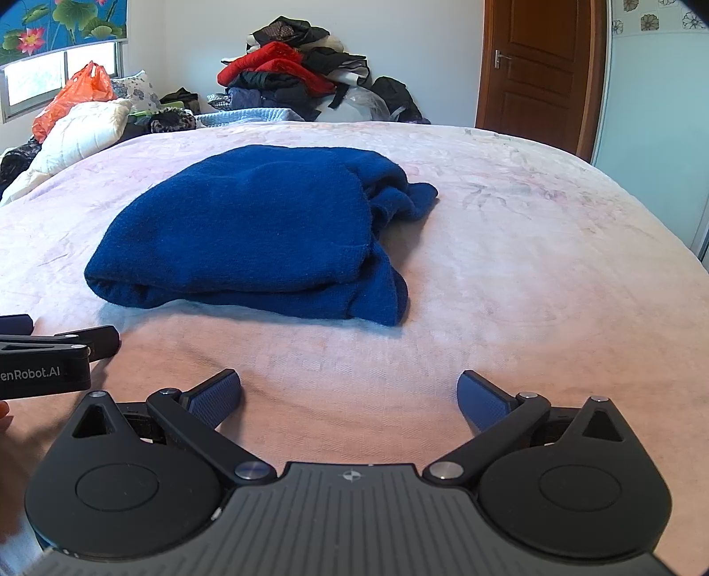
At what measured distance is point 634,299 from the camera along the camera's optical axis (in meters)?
0.192

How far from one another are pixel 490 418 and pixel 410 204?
0.597 feet

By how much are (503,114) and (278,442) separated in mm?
2456

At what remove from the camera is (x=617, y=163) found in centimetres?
83.4

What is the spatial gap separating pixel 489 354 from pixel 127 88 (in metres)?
2.657

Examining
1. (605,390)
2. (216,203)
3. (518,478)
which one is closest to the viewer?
(518,478)

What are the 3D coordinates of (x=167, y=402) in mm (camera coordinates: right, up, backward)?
(-51, -29, -79)

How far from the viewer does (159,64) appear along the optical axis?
2.028 metres

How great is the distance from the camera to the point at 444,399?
13.5 cm

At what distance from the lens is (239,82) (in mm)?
1544

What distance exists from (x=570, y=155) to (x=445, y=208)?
559mm

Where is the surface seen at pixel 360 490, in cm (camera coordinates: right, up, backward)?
(0.2, -3.4, -5.2)

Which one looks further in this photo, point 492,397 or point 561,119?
point 561,119

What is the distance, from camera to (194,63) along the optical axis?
2073 millimetres

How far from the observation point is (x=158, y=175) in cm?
40.8

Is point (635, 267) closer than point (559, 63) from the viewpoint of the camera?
Yes

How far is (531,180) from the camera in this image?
0.390 metres

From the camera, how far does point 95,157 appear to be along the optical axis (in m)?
0.573

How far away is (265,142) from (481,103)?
2.026 meters

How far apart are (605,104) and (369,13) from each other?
1700 millimetres

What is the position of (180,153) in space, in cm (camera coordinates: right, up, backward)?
(-31.4, 26.5, -51.0)

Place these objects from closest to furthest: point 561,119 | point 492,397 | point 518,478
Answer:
point 518,478, point 492,397, point 561,119

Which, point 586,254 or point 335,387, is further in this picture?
point 586,254
